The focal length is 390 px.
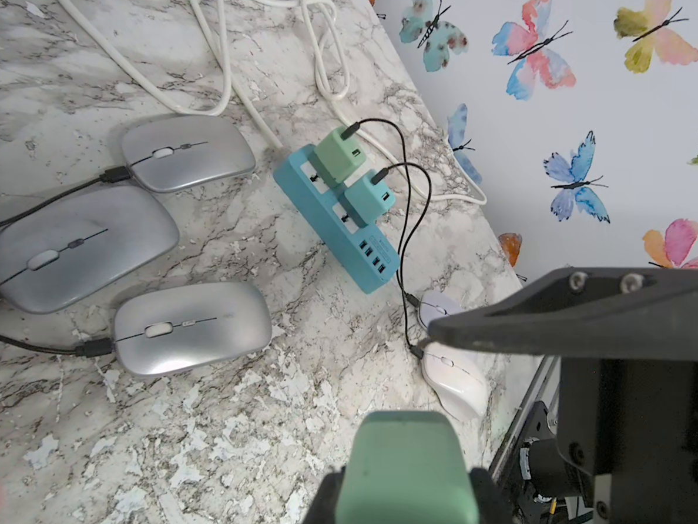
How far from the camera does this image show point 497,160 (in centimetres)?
71.5

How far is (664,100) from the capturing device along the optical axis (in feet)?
1.74

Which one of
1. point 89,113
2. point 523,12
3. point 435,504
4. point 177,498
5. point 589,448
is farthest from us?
point 523,12

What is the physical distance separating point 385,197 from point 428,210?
0.626 ft

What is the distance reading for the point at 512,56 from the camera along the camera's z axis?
2.124 ft

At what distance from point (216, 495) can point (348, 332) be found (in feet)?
0.57

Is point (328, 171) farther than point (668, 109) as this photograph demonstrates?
No

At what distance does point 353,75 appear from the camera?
1.931 ft

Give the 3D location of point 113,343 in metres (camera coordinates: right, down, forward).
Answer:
(-0.154, 0.051, 0.283)

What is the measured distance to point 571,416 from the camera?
13.1 cm

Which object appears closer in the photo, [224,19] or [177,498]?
[177,498]

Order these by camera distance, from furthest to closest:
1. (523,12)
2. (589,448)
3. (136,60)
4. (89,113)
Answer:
1. (523,12)
2. (136,60)
3. (89,113)
4. (589,448)

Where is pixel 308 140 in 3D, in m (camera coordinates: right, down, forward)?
(-0.045, -0.135, 0.478)

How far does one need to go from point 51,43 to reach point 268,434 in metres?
0.33

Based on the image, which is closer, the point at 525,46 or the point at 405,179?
the point at 405,179

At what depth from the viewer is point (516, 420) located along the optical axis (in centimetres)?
52.4

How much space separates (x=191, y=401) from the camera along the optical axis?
30.3 cm

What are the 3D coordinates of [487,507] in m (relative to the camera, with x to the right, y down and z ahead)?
(0.028, 0.045, 0.075)

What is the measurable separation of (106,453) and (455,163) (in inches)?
24.95

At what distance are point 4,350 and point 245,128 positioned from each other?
264 mm

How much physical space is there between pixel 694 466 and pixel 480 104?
0.70 metres

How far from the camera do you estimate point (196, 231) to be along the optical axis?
354 millimetres

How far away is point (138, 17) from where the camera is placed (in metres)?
0.40
